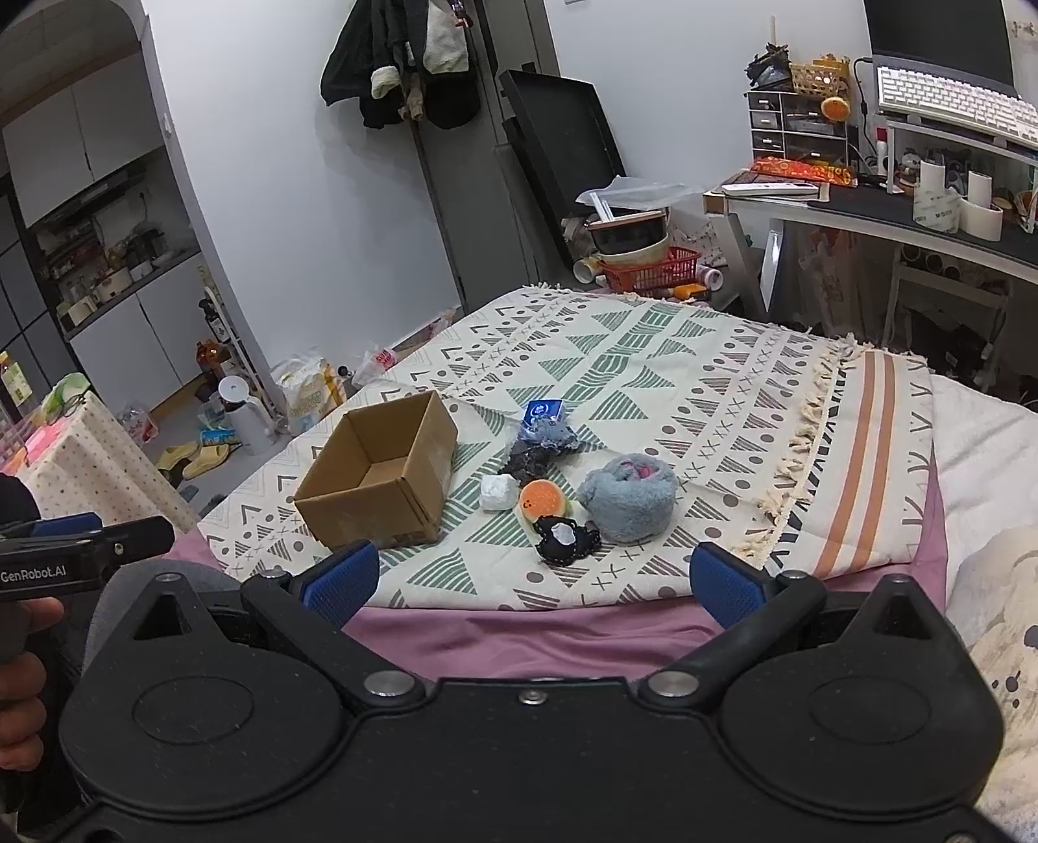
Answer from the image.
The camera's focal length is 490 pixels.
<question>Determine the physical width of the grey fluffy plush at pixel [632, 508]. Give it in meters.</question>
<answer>0.094</answer>
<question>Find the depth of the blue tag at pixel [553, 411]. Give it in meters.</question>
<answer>0.628</answer>
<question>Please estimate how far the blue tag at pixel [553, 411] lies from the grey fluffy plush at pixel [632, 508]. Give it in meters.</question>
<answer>0.212</answer>
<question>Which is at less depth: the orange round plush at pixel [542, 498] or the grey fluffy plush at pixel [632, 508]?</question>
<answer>grey fluffy plush</answer>
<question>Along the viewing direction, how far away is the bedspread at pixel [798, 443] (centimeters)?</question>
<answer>53.1</answer>
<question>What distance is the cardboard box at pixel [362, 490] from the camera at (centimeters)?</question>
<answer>49.6</answer>
